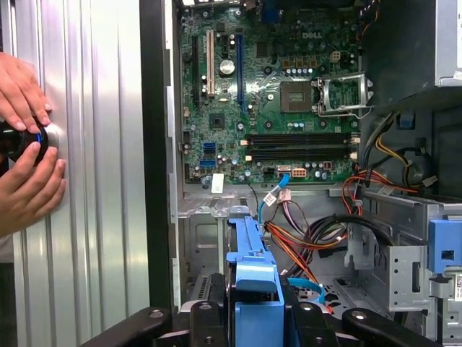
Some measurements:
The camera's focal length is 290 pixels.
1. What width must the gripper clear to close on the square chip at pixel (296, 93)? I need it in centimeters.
roughly 4.0 centimetres
